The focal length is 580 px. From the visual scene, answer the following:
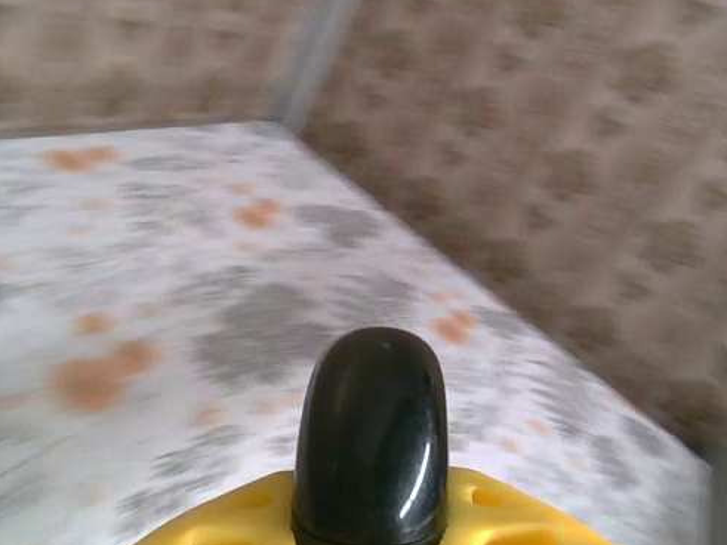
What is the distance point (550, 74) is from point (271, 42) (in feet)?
1.204

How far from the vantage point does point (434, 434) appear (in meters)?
0.077

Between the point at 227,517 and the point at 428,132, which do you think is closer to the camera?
the point at 227,517

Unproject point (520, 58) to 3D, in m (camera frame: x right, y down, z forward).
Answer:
(0.187, -0.255, 0.699)

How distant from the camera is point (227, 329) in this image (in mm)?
461

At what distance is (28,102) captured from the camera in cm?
56.1

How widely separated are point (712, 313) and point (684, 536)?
0.851ft

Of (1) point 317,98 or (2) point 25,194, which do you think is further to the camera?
(1) point 317,98

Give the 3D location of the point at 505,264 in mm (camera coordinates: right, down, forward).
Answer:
(189, -10, 770)

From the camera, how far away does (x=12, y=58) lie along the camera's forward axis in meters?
0.523

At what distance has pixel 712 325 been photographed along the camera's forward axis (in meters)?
0.659

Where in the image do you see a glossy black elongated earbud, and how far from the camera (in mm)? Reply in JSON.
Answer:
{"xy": [369, 428], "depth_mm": 73}

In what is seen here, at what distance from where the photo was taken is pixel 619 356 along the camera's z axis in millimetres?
722

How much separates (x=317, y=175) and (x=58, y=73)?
31.7 cm

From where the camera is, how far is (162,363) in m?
0.403

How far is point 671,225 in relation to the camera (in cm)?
65.7

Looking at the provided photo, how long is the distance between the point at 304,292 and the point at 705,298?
45.9cm

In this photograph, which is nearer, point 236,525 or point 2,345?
point 236,525
